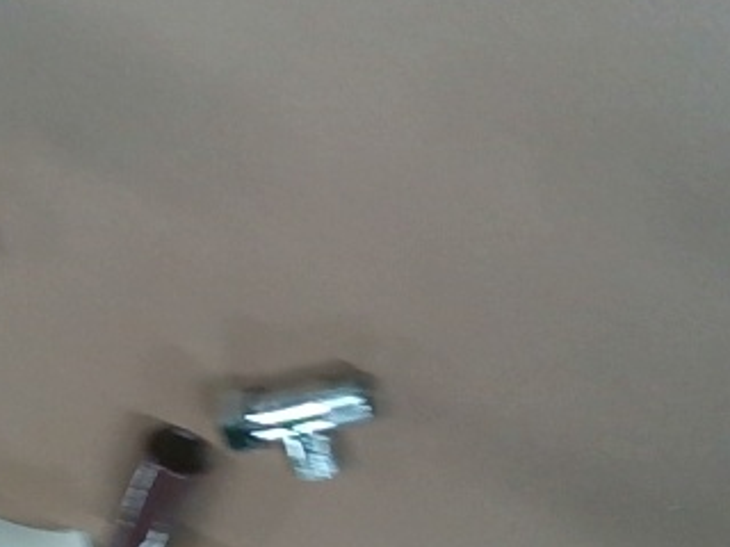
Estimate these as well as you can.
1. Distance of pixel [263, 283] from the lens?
0.341 m.
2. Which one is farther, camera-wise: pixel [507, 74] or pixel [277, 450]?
Pixel [277, 450].
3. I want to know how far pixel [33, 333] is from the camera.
0.363 m.
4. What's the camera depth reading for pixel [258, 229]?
0.334 m.
